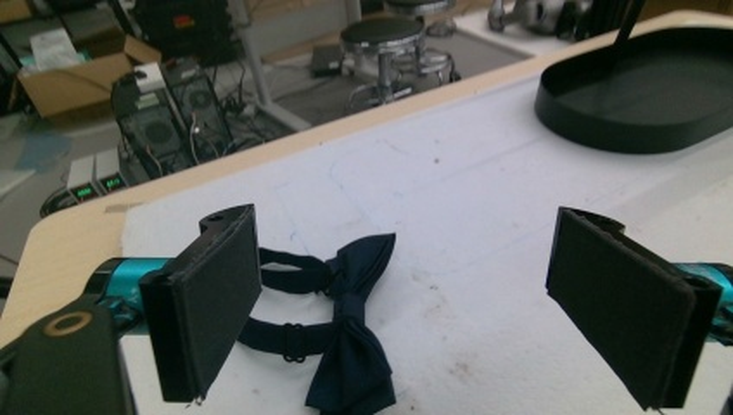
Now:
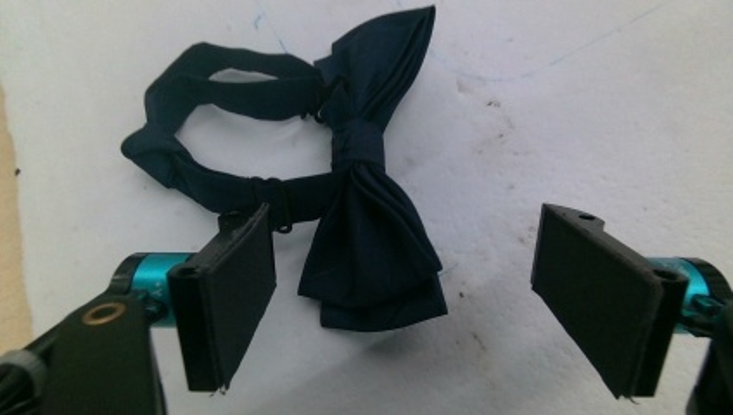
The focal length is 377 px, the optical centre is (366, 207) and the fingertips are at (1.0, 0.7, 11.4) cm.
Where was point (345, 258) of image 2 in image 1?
[337, 379]
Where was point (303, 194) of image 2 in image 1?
[314, 336]
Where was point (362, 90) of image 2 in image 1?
[353, 277]
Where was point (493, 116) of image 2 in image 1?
[433, 295]
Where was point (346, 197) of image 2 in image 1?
[340, 338]
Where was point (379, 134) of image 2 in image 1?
[362, 302]
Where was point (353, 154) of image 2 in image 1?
[345, 313]
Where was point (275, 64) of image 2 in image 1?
[302, 261]
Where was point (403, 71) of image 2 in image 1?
[377, 266]
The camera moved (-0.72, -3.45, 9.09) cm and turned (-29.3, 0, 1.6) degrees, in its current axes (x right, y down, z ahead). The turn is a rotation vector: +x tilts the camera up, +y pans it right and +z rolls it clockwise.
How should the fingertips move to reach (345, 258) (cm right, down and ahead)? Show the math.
Same point in image 1: (337, 379)
Lens distortion: small
With the camera's turn undone = (337, 379) rotated by (29.3, 0, -1.6) degrees = (341, 176)
Shift in y = 176 - 258 = -82 px
Pixels from centre = 176 - 207 = -31 px
Depth = (focal length * move down - pixels from centre * move ahead) / shift = (377 * (-3.45) - (-31) * 9.09) / (-82) = (-1300.65 - (-281.79)) / (-82) = -1018.86 / (-82) = 12.4 cm
Right of the camera = (x - centre x) * depth / focal length = (345 - 366) * 12.4 / 377 = -0.7 cm
Down from the camera = (y - centre y) * depth / focal length = (258 - 207) * 12.4 / 377 = 1.7 cm
Offset = (right, down, depth) - fingertips = (-0.7, 1.7, 12.4) - (1.0, 0.7, 11.4) = (-1.7, 1.0, 1.0) cm
Between the fingers? maybe
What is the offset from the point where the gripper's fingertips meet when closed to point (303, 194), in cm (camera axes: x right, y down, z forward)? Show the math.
Same point in image 1: (314, 336)
Lens distortion: small
With the camera's turn undone = (314, 336) rotated by (29.3, 0, -1.6) degrees = (317, 139)
Shift in y = 139 - 194 = -55 px
Pixels from centre = 139 - 207 = -68 px
Depth = (focal length * move down - pixels from centre * move ahead) / shift = (377 * (-3.45) - (-68) * 9.09) / (-55) = (-1300.65 - (-618.12)) / (-55) = -682.53 / (-55) = 12.4 cm
Right of the camera = (x - centre x) * depth / focal length = (303 - 366) * 12.4 / 377 = -2.1 cm
Down from the camera = (y - centre y) * depth / focal length = (194 - 207) * 12.4 / 377 = -0.4 cm
Offset = (right, down, depth) - fingertips = (-2.1, -0.4, 12.4) - (1.0, 0.7, 11.4) = (-3.1, -1.1, 1.0) cm
Between the fingers? maybe
